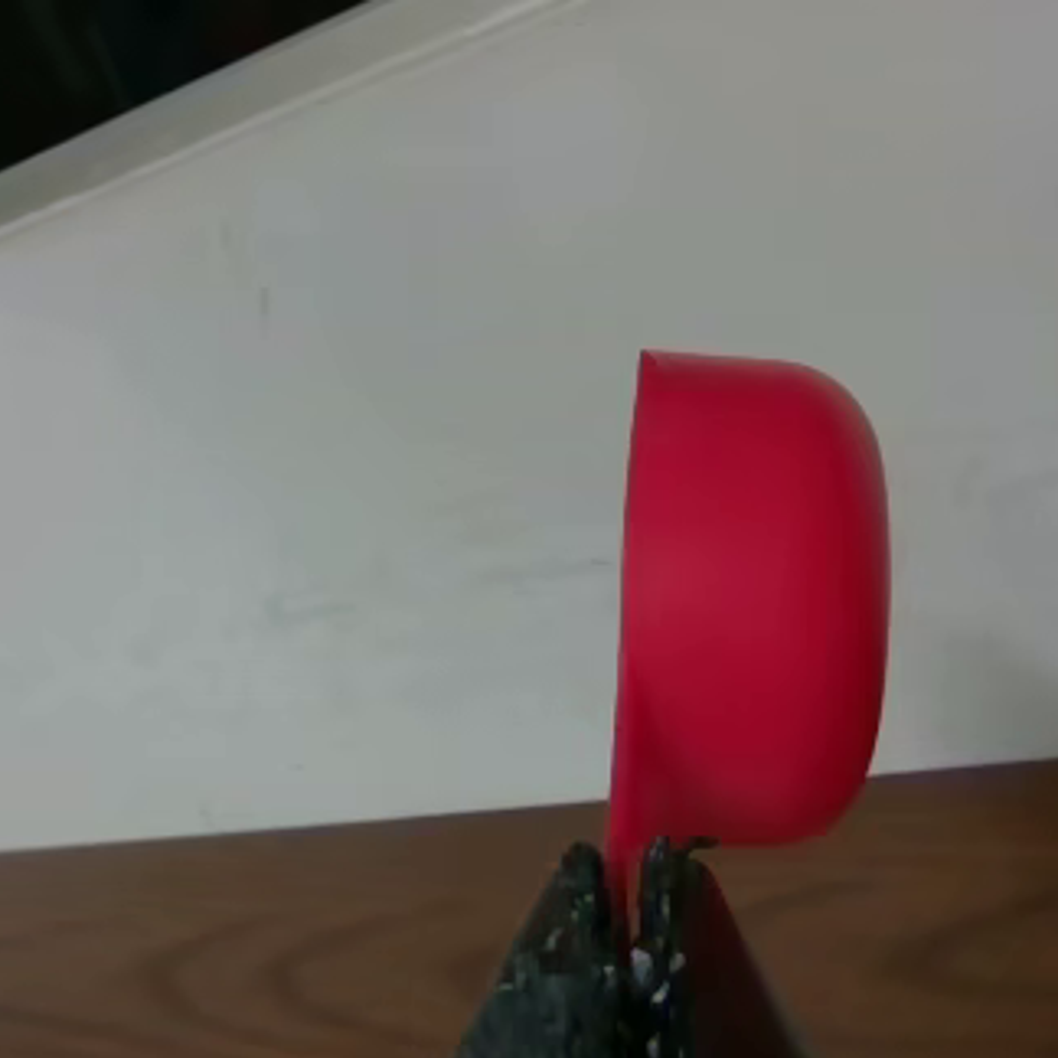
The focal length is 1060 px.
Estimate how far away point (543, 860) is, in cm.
53.8
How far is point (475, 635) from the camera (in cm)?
52.6
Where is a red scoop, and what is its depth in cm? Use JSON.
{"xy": [759, 582], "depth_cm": 9.4}
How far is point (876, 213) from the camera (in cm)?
37.5
